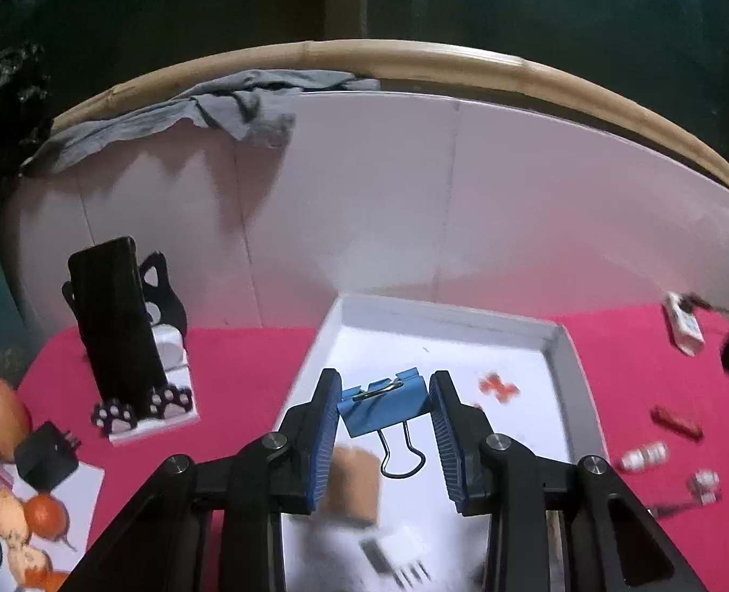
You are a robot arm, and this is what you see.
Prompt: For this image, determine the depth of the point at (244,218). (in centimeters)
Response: About 29.1 cm.

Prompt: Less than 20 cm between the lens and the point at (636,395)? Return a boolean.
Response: False

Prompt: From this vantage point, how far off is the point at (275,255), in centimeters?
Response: 31.7 cm.

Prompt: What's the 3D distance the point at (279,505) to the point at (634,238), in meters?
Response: Estimated: 0.490 m.

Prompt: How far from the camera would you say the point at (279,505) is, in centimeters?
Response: Its depth is about 6.2 cm.

